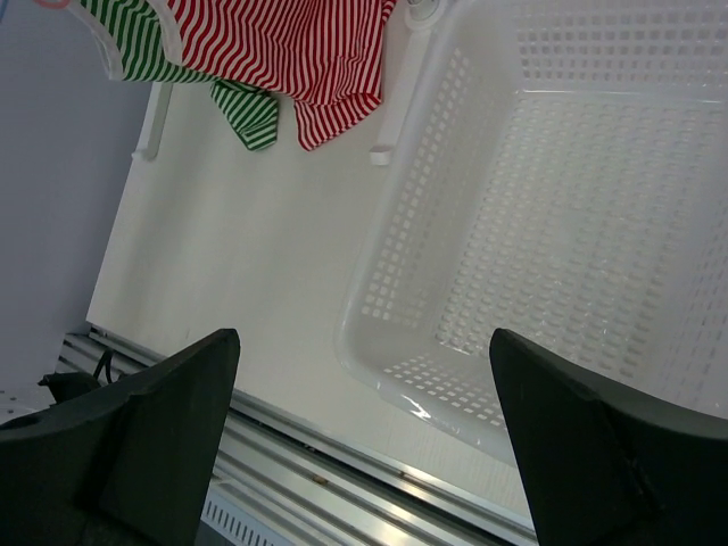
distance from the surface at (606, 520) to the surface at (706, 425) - 2.5 centimeters.
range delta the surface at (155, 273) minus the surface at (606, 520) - 62.5 centimeters.
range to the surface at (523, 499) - 37.4 centimeters.
